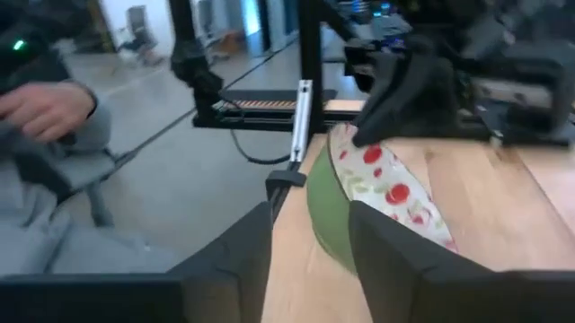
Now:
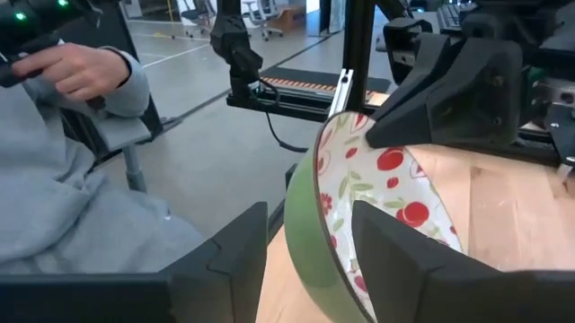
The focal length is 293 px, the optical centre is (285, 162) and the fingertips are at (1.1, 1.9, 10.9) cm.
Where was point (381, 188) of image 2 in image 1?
[370, 178]
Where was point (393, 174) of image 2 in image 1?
[377, 165]
